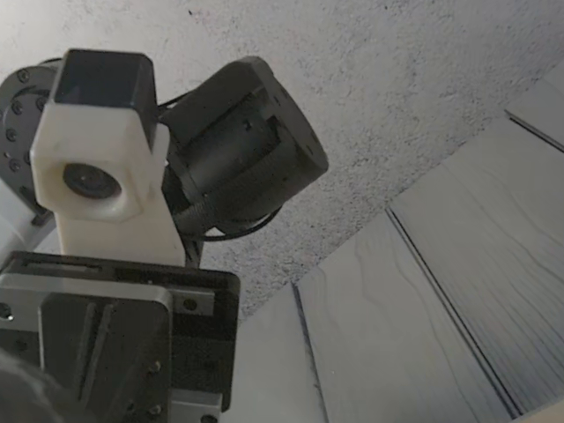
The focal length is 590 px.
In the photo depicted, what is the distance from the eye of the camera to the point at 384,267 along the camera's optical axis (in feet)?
2.132

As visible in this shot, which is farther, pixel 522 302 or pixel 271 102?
pixel 522 302

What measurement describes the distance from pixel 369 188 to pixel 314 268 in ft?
0.349

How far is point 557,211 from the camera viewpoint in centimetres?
57.7

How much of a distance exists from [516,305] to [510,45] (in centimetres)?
23.2

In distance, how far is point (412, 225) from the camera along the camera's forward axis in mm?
635

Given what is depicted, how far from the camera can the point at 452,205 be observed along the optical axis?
619 millimetres

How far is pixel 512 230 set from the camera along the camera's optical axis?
59.4 centimetres

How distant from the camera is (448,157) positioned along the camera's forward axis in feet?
2.036

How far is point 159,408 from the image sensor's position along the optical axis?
210 millimetres

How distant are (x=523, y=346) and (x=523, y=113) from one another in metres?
0.205

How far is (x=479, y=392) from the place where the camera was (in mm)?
607

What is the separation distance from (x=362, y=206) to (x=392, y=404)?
0.201 m

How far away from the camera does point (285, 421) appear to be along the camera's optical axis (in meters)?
0.710

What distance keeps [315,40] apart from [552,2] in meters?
0.219

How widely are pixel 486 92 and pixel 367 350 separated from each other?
27.6 cm

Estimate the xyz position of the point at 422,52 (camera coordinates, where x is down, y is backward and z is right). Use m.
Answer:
(-0.145, -0.621, 0.136)

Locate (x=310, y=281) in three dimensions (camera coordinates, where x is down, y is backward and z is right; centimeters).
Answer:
(7.7, -68.7, 2.9)

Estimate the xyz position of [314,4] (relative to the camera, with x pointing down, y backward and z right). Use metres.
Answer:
(-0.192, -0.618, 0.029)
